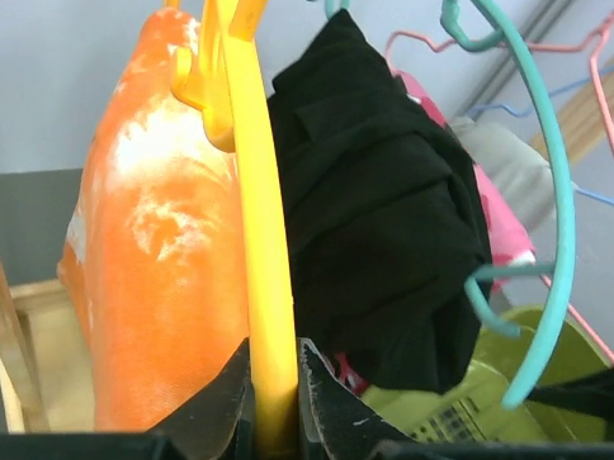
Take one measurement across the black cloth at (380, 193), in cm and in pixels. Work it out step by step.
Real size ~ 27.9 cm
Endpoints: (360, 32), (406, 388)
Size in the image = sqrt((406 - 360)**2 + (388 - 32)**2) = 359 px
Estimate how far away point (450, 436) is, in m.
0.67
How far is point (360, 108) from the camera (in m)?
0.32
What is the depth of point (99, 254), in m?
0.19
